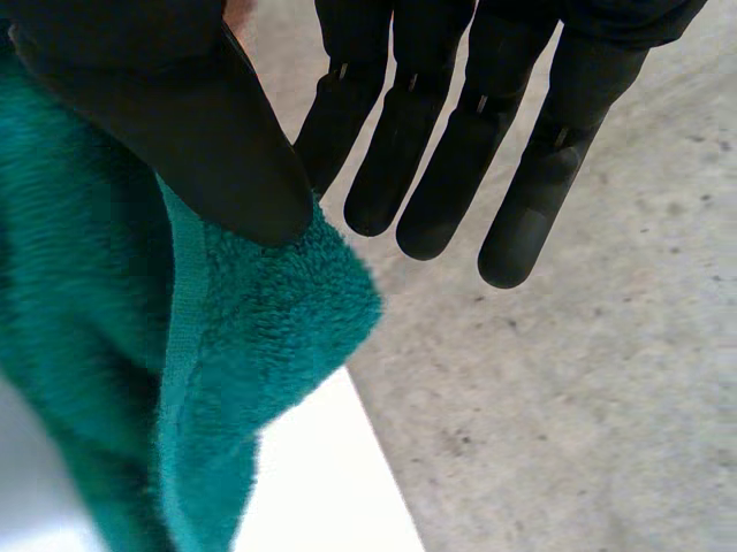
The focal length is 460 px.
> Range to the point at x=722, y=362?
38.4 cm
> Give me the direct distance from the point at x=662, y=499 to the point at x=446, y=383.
19.7 cm
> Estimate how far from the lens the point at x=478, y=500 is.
40.6 cm
